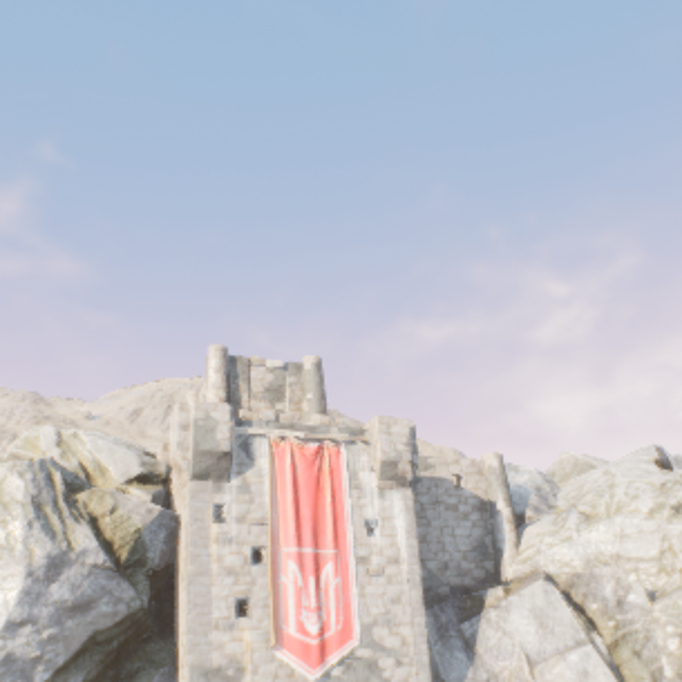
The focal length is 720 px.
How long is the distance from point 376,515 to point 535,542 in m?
8.83

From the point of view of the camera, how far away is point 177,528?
87.0 ft

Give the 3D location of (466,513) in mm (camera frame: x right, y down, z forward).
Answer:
(5828, 8296, 32606)

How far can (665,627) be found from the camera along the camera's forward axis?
27807 millimetres

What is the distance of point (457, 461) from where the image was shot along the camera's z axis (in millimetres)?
33719

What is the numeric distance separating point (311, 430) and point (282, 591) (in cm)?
650

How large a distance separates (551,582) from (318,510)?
10878 millimetres

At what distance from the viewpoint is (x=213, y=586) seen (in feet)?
79.1

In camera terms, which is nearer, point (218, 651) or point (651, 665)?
point (218, 651)

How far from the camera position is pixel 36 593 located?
72.4 feet

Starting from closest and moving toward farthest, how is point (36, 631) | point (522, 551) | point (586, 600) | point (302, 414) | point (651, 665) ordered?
point (36, 631) < point (651, 665) < point (586, 600) < point (522, 551) < point (302, 414)

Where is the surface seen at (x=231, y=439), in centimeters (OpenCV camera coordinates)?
(-409, 391, 2637)

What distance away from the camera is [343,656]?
24592 millimetres

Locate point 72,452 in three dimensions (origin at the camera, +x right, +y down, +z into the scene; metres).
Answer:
(-11.01, 4.84, 28.79)

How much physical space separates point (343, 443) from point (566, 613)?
1161 centimetres

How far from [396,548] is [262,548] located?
17.8 feet

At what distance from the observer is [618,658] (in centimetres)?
2746

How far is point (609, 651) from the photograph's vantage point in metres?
27.7

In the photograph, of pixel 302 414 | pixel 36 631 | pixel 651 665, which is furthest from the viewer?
pixel 302 414

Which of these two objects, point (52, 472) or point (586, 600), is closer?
point (52, 472)

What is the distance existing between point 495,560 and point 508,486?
12.0 ft

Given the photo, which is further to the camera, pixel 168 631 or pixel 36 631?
pixel 168 631

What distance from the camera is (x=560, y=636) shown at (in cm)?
2777
